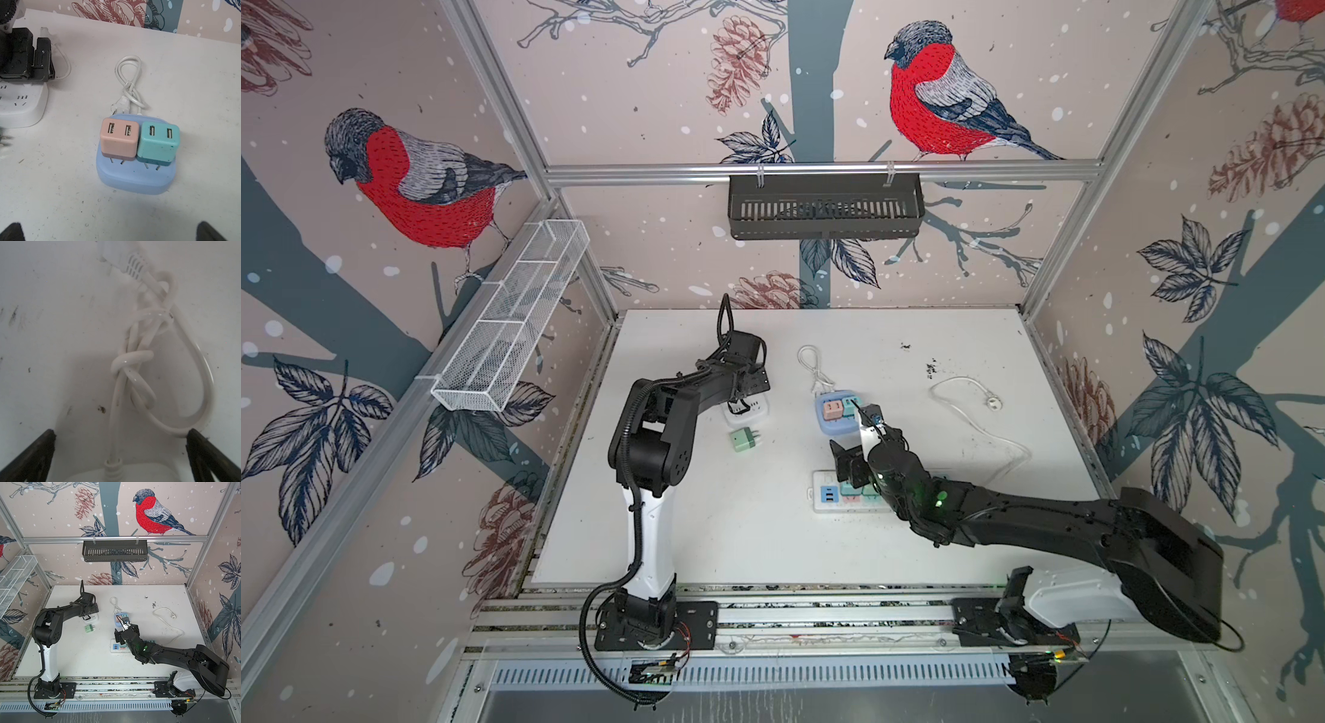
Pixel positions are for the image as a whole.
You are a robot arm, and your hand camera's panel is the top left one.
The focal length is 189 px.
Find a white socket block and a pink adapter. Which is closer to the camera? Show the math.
White socket block: at (11, 106), depth ~ 29.0 cm
Pink adapter: at (119, 139), depth ~ 19.4 cm
Compare the depths: 19.4 < 29.0
Closer: pink adapter
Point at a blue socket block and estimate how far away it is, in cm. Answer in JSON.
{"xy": [134, 179], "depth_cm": 21.7}
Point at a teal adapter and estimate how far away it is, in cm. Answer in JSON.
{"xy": [158, 144], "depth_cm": 19.4}
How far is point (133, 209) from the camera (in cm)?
22.6
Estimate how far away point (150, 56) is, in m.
0.41
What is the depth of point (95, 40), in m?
0.46
